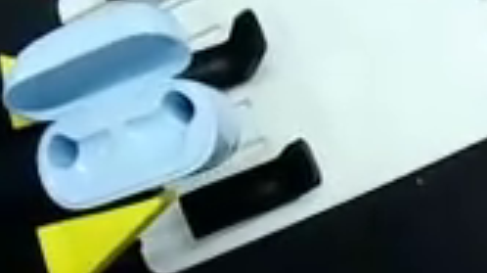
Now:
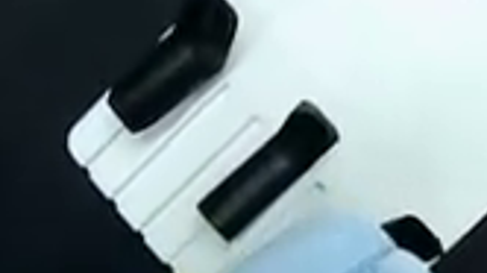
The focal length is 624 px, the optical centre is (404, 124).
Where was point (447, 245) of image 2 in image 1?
[335, 189]
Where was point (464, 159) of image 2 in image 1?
[383, 124]
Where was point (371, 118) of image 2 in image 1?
[311, 59]
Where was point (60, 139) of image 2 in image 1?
out of view
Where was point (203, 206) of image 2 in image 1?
hidden
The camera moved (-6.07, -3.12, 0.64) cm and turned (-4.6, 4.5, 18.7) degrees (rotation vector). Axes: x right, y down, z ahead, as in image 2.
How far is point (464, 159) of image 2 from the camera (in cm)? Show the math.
Same point in image 1: (383, 124)
Lens distortion: small
Without the rotation = (383, 124) rotated by (4.6, -4.5, -18.7) degrees = (327, 89)
Parallax in x = 327 − 464 = -137 px
Pixels from centre = 327 − 404 = -77 px
Depth = (focal length × move right − pixels from centre × move ahead) / parallax = (624 × (-6.07) − (-77) × 0.64) / (-137) = (-3787.68 − (-49.28)) / (-137) = -3738.4 / (-137) = 27.3 cm
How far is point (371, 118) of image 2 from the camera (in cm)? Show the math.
Same point in image 1: (311, 59)
Lens distortion: small
Without the rotation = (311, 59) rotated by (4.6, -4.5, -18.7) degrees = (235, 50)
Parallax in x = 235 − 371 = -136 px
Pixels from centre = 235 − 404 = -169 px
Depth = (focal length × move right − pixels from centre × move ahead) / parallax = (624 × (-6.07) − (-169) × 0.64) / (-136) = (-3787.68 − (-108.16)) / (-136) = -3679.52 / (-136) = 27.1 cm
